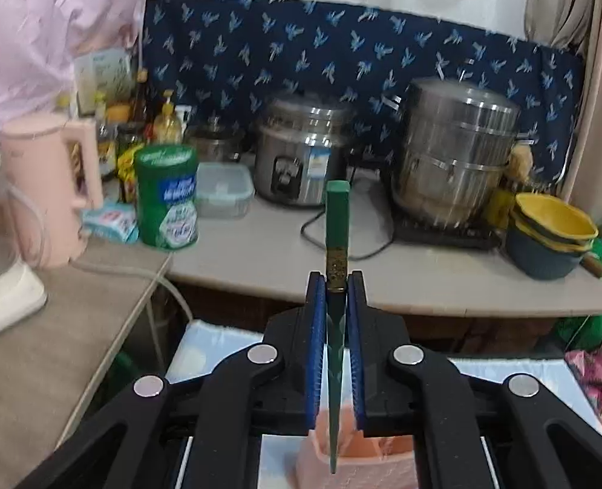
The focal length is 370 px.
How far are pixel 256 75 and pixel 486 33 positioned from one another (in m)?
0.721

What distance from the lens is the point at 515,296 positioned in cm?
70.4

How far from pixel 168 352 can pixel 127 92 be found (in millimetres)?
778

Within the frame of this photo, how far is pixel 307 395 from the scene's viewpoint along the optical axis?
7.4 centimetres

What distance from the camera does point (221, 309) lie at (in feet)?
2.491

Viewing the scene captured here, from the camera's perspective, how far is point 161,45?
100.5 cm

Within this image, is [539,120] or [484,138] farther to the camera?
[539,120]

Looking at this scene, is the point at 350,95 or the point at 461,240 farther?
the point at 350,95

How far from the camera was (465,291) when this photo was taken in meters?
0.711

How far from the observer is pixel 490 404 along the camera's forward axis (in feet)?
0.220

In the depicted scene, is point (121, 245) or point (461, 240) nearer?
point (121, 245)

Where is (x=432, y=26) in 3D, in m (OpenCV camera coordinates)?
(0.376, -0.619, 0.888)

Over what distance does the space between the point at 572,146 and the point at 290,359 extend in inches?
48.99

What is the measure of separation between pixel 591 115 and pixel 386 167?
0.708 metres

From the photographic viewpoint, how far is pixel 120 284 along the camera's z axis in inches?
22.44

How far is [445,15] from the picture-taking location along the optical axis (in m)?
0.961

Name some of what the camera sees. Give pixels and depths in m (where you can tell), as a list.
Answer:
- long dark green chopstick [336, 257]
- pink perforated plastic utensil basket [359, 475]: 0.302 m

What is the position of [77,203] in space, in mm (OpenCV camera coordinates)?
(-389, -55, 561)
